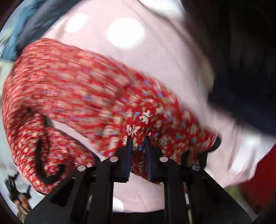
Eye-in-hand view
Looking through the camera, the spot at (199, 66) is about 17.2 cm away.
For the spot at (100, 176) versus the spot at (117, 54), the deeper object is the spot at (117, 54).
From the camera's viewpoint, the closer of the spot at (154, 165) and the spot at (216, 119) is the spot at (154, 165).
Measured in 3D, the distance from the spot at (105, 164) to the spot at (199, 66) is 22.4 cm.
